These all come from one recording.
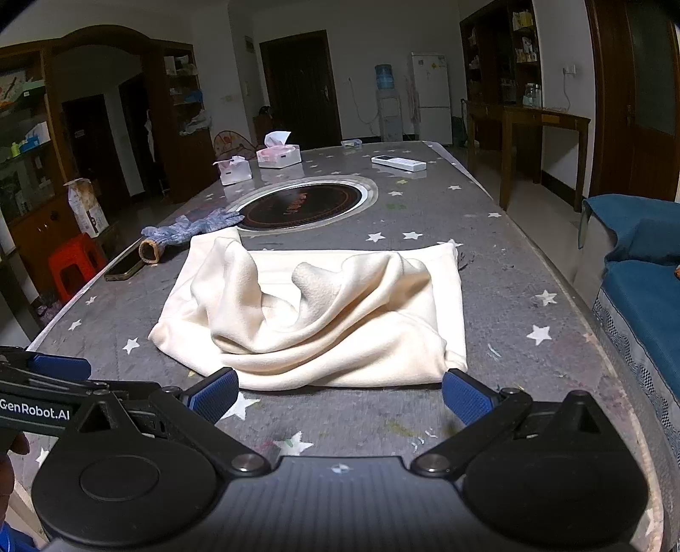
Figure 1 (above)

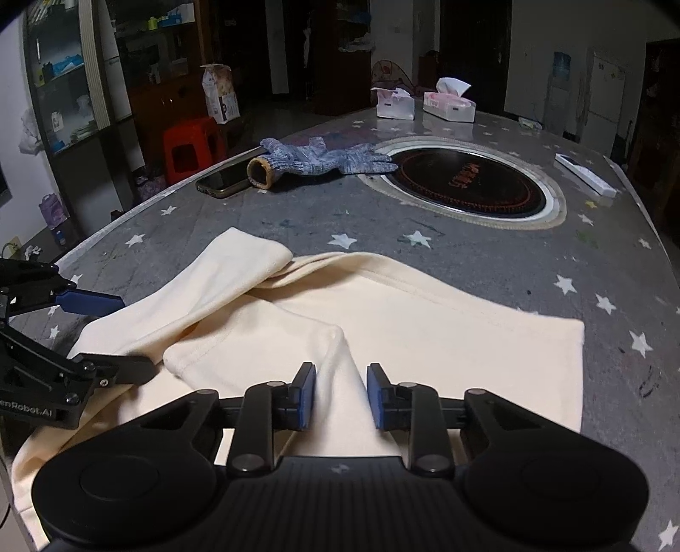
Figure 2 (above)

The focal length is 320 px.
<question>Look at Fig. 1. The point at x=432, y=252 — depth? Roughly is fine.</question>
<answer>310 mm</answer>
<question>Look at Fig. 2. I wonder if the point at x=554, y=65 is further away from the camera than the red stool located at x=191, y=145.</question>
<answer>yes</answer>
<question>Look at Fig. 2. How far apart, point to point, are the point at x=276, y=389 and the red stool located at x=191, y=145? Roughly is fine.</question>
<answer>1971 mm</answer>
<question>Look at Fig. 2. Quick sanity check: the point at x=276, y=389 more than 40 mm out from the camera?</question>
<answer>yes</answer>
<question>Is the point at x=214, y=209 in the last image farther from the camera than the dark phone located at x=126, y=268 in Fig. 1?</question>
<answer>no</answer>
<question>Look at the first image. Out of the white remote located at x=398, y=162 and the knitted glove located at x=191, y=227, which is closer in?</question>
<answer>the knitted glove</answer>
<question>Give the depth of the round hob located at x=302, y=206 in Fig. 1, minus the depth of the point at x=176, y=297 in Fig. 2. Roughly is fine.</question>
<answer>357 mm</answer>
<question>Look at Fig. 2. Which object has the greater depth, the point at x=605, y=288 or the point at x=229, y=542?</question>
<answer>the point at x=605, y=288</answer>
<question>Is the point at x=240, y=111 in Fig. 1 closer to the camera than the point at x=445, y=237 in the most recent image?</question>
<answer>no</answer>
